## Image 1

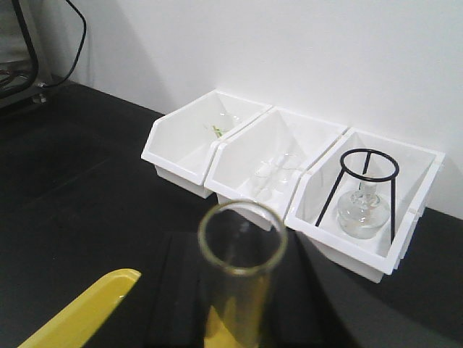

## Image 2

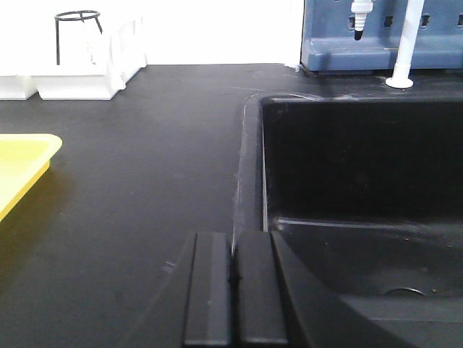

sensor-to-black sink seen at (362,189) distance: 69 cm
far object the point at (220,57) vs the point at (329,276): the point at (220,57)
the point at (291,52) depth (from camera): 76 cm
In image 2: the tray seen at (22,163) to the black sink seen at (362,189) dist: 56 cm
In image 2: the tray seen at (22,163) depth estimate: 46 cm
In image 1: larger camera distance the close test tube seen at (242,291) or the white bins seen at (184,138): the white bins
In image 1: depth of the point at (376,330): 7 cm
